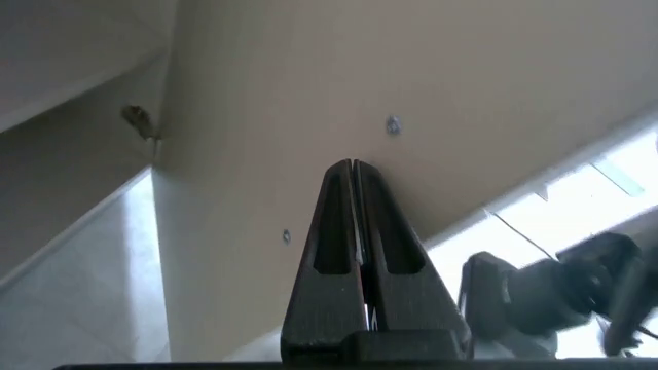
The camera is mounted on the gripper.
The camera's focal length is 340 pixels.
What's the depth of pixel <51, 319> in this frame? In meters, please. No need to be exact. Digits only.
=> 0.54
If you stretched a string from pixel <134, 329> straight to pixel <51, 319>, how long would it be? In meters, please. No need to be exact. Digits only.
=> 0.12
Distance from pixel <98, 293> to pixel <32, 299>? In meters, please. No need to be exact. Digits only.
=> 0.09
